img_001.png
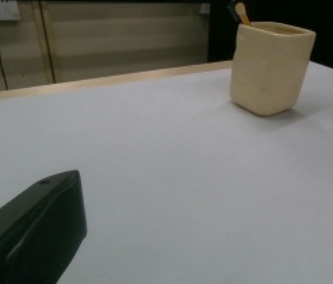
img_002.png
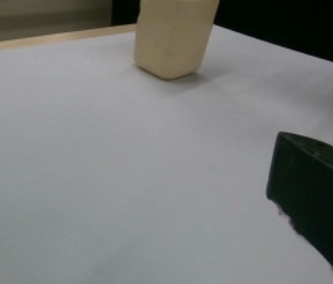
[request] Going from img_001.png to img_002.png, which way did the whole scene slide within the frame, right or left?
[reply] left
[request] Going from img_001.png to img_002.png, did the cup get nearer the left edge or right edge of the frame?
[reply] left edge
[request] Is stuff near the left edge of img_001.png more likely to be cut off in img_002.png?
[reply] yes
